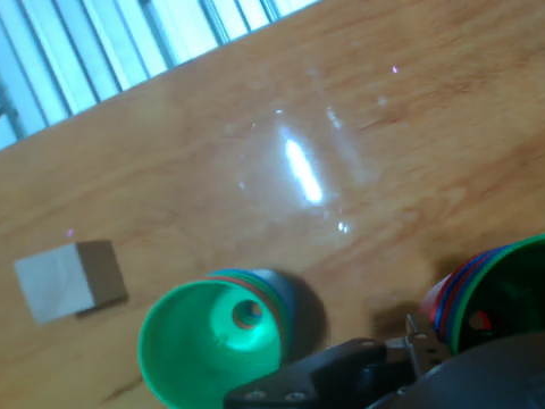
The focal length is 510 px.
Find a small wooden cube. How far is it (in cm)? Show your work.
Position in the image: (70, 277)
Edge pixels: (60, 247), (80, 312)
Size in pixels = sqrt((80 - 60)**2 + (312 - 247)**2) = 68 px
Actual size ~ 4.9 cm
Depth = focal length * actual size / size in pixels = 510 * 4.9 / 68 = 36.8 cm
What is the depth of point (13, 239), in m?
0.420
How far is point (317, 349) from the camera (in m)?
0.416
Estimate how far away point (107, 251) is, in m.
0.408
